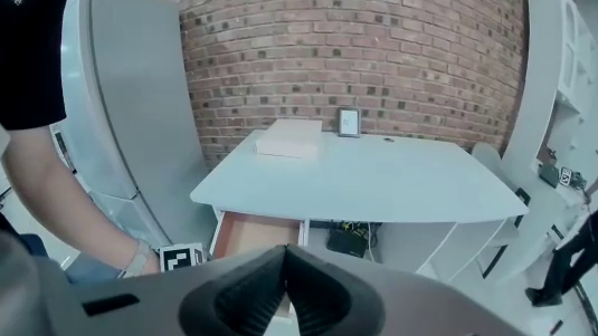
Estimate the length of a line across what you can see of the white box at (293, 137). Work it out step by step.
Real span: about 24.1 cm
Edges: (261, 135), (320, 140)
Span in the image = sqrt((320 - 261)^2 + (140 - 135)^2) = 59 px
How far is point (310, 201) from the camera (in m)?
0.437
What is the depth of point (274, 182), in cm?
51.5
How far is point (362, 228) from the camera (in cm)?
105.2
